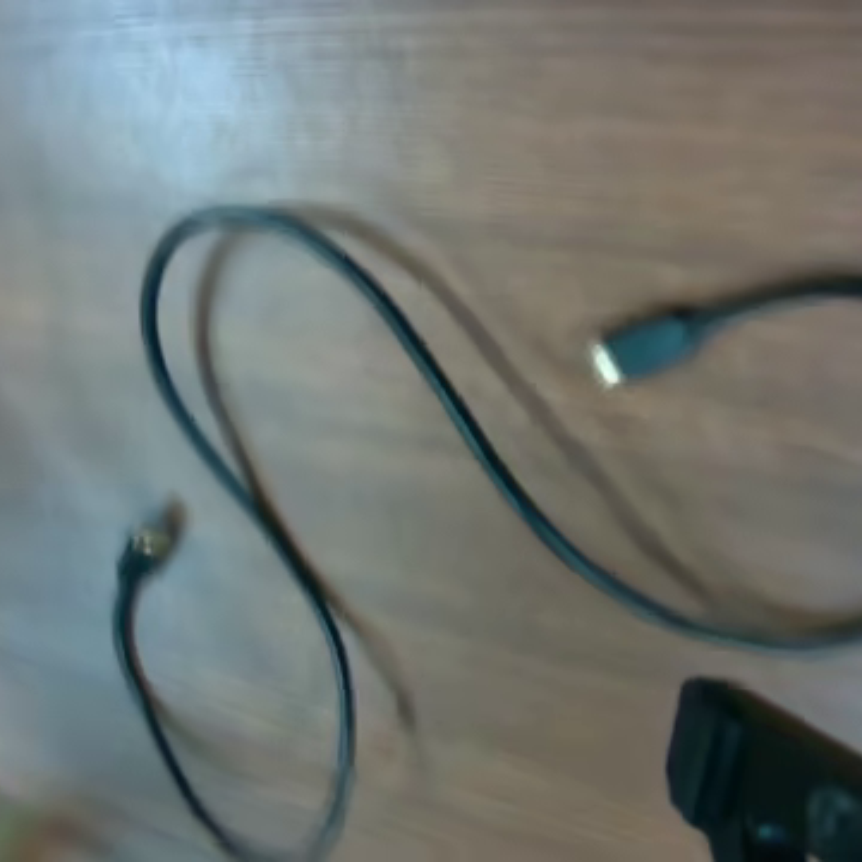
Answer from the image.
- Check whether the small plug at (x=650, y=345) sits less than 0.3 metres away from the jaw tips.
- Yes
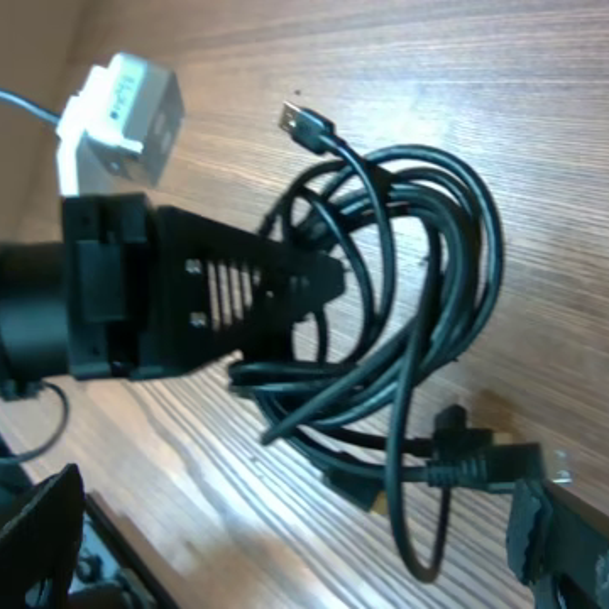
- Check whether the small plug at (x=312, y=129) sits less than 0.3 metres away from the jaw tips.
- Yes
